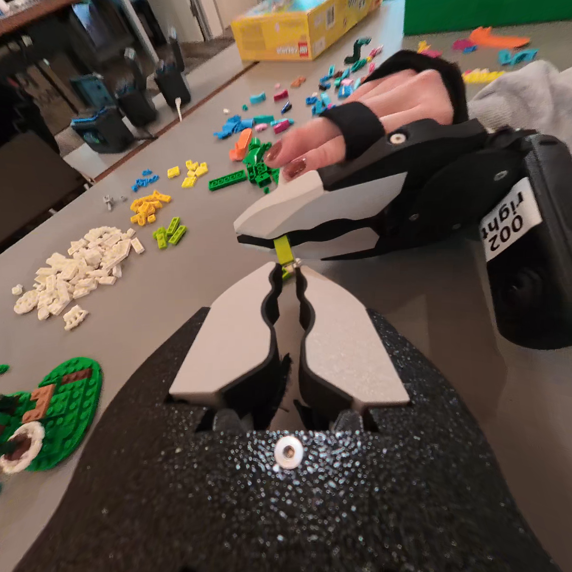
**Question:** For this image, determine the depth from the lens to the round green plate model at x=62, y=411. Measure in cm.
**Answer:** 17.7 centimeters

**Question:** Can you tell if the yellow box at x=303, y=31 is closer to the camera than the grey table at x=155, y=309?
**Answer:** no

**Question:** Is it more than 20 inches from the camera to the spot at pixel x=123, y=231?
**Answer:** no

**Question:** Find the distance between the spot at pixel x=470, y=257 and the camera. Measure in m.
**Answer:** 0.181 meters

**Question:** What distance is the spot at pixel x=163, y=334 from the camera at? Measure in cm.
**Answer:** 20.6 centimeters

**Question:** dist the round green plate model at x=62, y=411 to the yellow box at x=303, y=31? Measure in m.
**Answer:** 0.609 meters

